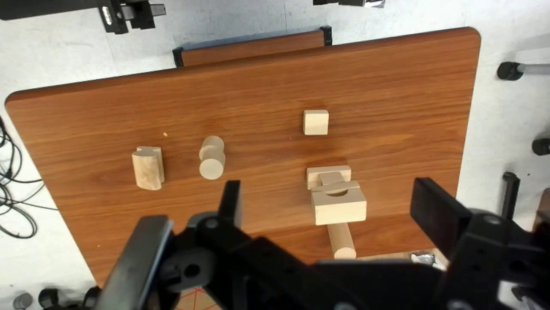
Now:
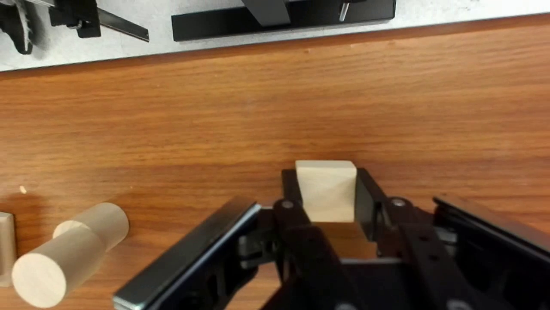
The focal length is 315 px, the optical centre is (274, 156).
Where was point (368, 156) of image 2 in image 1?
[335, 102]
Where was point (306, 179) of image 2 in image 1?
[308, 119]
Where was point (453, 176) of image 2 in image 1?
[369, 107]
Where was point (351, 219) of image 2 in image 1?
[326, 133]
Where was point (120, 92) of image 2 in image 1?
[217, 82]
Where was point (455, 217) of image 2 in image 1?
on the gripper
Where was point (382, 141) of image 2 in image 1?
[340, 95]
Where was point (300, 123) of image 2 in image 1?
[304, 90]
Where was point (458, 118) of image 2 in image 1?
[370, 83]
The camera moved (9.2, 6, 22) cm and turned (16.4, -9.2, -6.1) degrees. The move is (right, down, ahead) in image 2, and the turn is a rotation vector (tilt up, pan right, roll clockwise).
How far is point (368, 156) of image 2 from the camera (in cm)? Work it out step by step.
In image 1: (335, 102)
Lens distortion: small
Without the rotation = (335, 102) rotated by (-16.4, 9.2, 6.1) degrees = (390, 202)
Shift in y = 202 − 156 = 46 px
Pixels from centre = 202 − 156 = 46 px
Depth = (focal length × move down − pixels from centre × move ahead) ÷ shift = (315 × 6 − 46 × 22) ÷ 46 = (1890 − 1012) ÷ 46 = 878 ÷ 46 = 19.1 cm
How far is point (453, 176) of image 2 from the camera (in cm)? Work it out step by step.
In image 1: (369, 107)
Lens distortion: small
Without the rotation = (369, 107) rotated by (-16.4, 9.2, 6.1) degrees = (428, 212)
Shift in y = 212 − 176 = 36 px
Pixels from centre = 212 − 156 = 56 px
Depth = (focal length × move down − pixels from centre × move ahead) ÷ shift = (315 × 6 − 56 × 22) ÷ 36 = (1890 − 1232) ÷ 36 = 658 ÷ 36 = 18.3 cm
